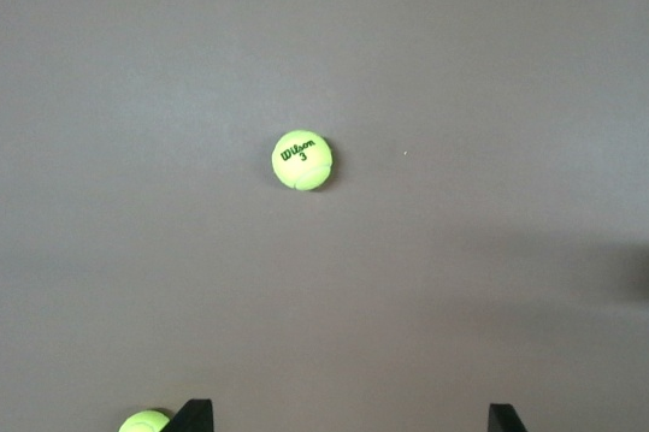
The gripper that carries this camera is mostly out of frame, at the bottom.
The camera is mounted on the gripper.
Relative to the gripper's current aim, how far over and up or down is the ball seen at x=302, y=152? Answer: left 78 mm, then up 144 mm
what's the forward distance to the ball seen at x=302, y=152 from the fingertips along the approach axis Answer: 375 mm
